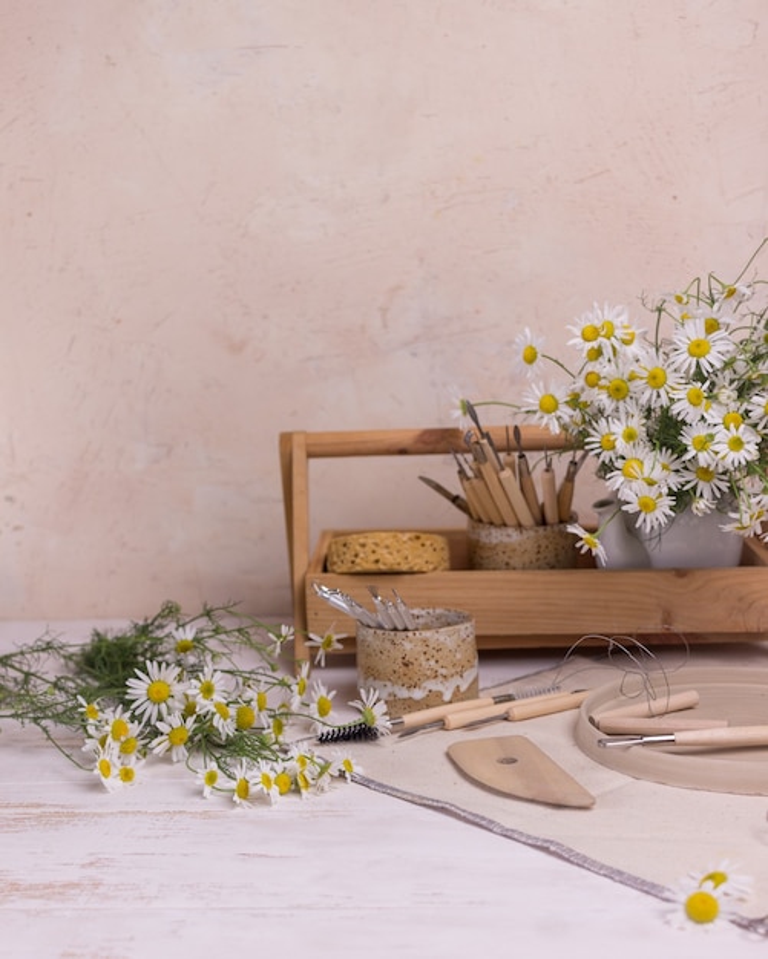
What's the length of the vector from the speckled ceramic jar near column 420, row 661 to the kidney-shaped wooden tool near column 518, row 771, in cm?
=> Approximately 13 centimeters.
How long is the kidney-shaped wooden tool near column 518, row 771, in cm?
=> Approximately 10 centimeters.
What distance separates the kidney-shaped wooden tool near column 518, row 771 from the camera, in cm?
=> Approximately 120 centimeters.
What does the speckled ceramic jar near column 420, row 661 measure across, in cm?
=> Approximately 8 centimeters.
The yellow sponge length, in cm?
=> Approximately 9 centimeters.
